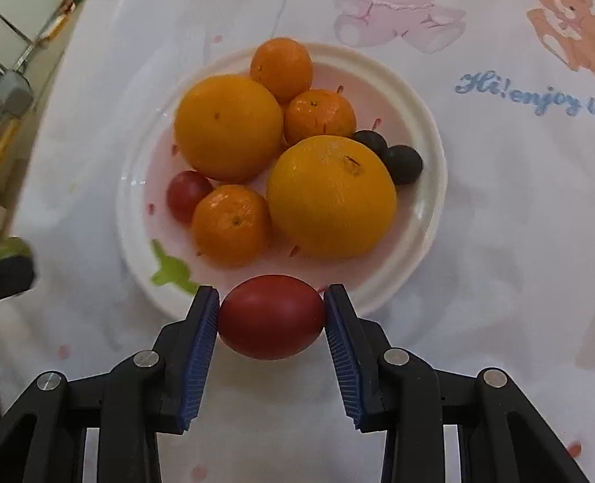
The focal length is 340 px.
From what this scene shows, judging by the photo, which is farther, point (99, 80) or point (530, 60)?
point (99, 80)

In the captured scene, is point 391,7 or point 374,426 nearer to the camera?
point 374,426

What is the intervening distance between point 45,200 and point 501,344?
0.324 meters

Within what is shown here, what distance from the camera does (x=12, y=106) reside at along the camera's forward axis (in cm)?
115.2

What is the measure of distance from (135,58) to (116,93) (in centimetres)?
4.2

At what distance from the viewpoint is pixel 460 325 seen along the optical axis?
150 millimetres

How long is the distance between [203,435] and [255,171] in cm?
15.3

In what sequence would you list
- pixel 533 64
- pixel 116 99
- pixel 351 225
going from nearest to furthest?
1. pixel 351 225
2. pixel 533 64
3. pixel 116 99

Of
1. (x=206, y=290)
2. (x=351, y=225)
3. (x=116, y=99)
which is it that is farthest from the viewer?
(x=116, y=99)

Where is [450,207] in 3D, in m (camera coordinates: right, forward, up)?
(0.083, 0.169, 0.017)

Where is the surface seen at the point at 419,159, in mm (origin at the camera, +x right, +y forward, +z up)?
(65, 166, 41)

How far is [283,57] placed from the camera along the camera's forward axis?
0.180 meters

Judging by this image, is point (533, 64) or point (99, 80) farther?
point (99, 80)

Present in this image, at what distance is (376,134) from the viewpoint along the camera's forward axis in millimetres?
179

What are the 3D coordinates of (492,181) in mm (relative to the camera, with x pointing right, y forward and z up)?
(111, 165, 31)

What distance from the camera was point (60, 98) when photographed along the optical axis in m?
0.260

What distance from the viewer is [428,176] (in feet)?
0.542

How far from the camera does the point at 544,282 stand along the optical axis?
0.466 feet

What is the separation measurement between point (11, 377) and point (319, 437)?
0.810ft

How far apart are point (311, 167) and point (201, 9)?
0.238m

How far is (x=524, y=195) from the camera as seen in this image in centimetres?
15.7

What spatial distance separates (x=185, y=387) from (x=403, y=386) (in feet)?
0.169

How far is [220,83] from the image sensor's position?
0.167 meters
